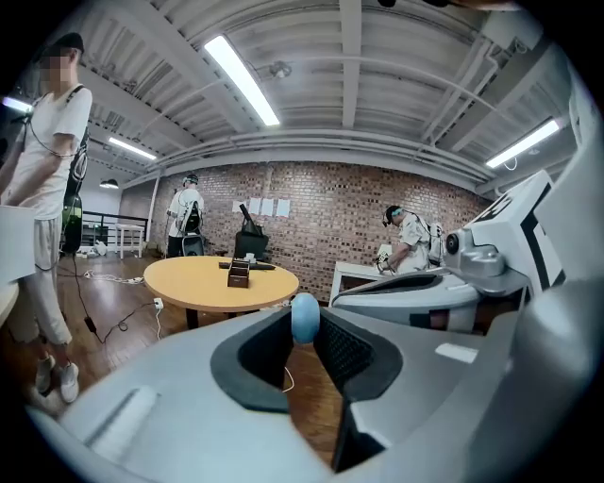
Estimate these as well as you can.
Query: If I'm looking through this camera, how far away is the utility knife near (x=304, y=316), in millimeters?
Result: ~91 millimeters.
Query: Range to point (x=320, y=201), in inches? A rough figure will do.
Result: ~89 inches.
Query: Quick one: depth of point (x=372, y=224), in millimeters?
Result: ~2088 millimeters.
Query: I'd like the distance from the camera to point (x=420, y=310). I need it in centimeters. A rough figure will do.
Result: ~6 centimeters.
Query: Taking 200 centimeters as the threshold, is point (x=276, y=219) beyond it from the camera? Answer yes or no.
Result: Yes.
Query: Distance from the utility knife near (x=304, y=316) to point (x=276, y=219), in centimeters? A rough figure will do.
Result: ~236 centimeters.
